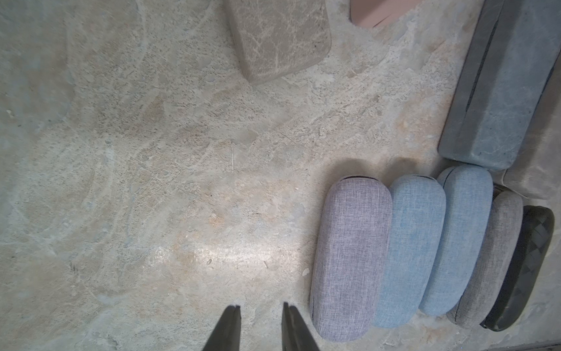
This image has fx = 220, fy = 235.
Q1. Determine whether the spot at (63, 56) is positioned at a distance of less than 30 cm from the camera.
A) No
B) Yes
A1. B)

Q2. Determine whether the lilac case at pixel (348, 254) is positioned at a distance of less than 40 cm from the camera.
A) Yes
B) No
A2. A)

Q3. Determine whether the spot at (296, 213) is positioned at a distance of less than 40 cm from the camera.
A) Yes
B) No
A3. A)

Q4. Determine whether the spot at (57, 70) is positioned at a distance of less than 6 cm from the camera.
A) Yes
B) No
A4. B)

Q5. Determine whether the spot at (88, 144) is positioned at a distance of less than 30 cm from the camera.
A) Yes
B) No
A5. A)

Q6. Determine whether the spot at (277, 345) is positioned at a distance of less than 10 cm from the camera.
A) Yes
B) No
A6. B)

